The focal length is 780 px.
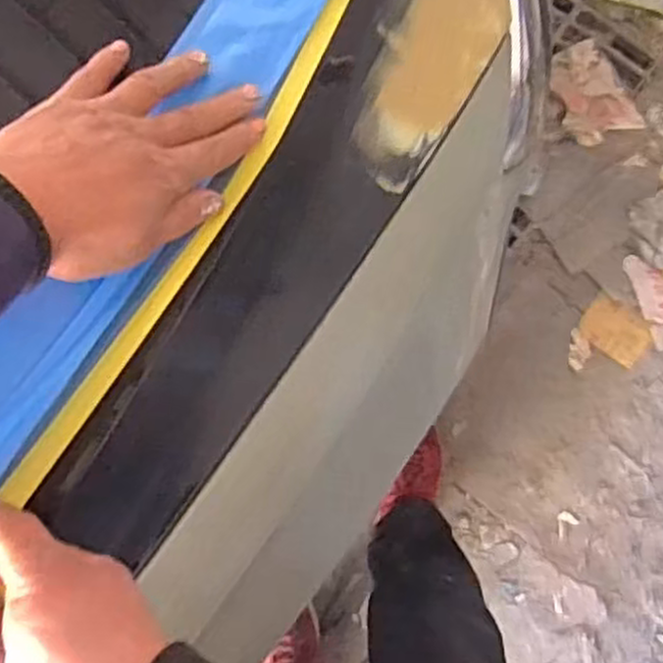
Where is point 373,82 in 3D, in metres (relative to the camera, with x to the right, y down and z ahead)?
(0.032, -0.185, 0.577)

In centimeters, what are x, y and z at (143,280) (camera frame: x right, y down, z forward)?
(-11.2, -3.1, 47.3)

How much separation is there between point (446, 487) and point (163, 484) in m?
0.89

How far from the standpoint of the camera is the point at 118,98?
0.47m

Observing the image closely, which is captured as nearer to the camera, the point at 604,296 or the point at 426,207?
the point at 426,207

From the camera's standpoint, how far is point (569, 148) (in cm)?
137.2

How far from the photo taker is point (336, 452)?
1.915ft

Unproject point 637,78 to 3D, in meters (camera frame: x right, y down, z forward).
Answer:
(0.572, -0.471, 1.420)

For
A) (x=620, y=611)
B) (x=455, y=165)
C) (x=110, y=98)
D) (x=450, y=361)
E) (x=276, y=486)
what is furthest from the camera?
(x=620, y=611)

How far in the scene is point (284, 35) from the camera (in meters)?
0.54

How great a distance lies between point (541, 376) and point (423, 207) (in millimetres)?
808

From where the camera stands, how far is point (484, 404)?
52.52 inches

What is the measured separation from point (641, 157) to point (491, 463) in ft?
2.05

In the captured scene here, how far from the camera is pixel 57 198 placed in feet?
1.33

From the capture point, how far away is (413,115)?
1.934 feet

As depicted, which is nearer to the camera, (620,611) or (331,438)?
(331,438)

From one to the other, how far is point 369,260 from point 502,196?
0.23 m

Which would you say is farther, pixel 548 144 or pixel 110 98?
pixel 548 144

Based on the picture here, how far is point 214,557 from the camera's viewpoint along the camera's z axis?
536 millimetres

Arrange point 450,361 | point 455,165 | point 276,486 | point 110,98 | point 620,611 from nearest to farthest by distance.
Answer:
point 110,98 → point 276,486 → point 455,165 → point 450,361 → point 620,611

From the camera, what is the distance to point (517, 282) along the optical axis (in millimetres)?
1363

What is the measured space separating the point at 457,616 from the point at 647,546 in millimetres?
596

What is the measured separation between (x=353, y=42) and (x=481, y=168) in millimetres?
159
